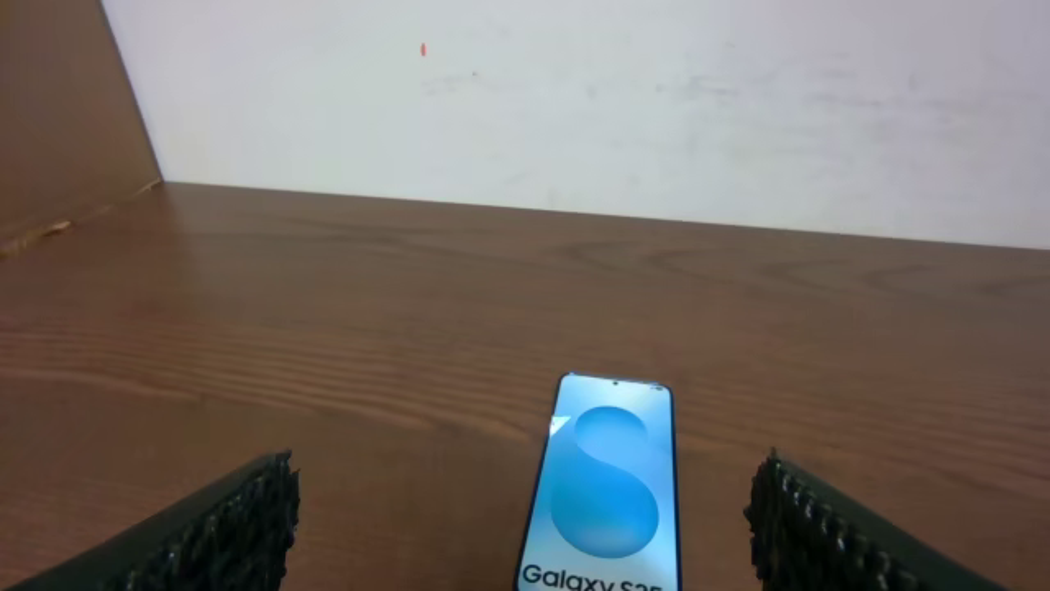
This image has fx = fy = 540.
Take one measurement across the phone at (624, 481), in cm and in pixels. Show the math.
Actual span ≈ 7.4 cm
Opposite edges: (537, 481), (675, 481)
Span in the image = 675 − 537 = 138 px
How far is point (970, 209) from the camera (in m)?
0.559
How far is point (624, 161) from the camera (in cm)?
58.3
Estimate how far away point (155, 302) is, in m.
0.439
